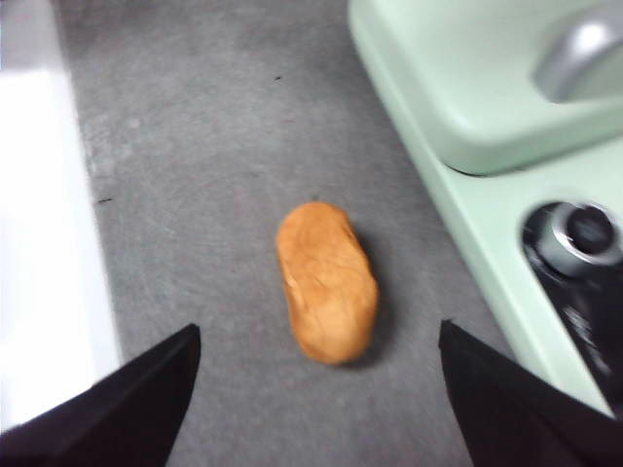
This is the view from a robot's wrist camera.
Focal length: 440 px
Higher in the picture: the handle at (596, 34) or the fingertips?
The handle at (596, 34).
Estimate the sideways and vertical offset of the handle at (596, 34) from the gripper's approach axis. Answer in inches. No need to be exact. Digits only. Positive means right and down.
[+5, -3]
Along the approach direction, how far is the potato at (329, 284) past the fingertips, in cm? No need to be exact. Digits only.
10
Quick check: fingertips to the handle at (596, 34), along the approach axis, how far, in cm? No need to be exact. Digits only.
11
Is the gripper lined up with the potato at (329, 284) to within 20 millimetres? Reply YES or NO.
NO.
